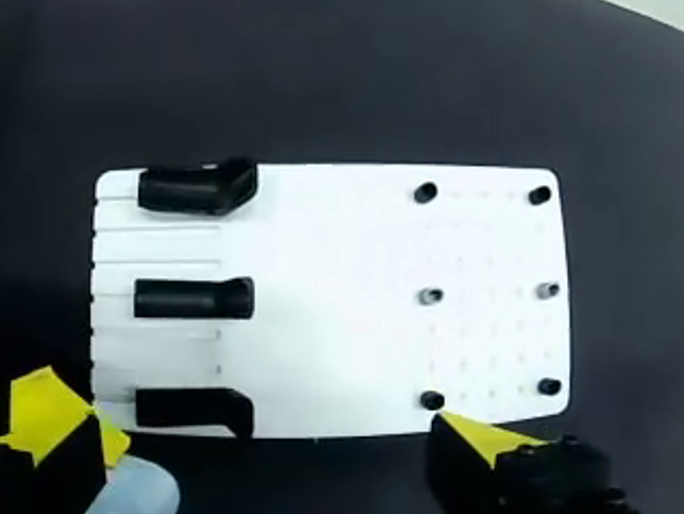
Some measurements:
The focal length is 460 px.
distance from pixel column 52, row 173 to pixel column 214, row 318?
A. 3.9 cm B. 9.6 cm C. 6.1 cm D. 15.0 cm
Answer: D.
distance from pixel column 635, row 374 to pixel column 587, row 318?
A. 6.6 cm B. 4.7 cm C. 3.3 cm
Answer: A.
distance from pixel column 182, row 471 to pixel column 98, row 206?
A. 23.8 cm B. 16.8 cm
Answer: B.
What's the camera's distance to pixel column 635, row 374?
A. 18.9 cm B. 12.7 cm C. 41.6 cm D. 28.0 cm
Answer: D.
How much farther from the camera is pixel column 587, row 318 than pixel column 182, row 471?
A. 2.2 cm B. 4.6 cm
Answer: B.
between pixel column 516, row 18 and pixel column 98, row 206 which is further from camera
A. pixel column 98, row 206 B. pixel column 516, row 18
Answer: B.
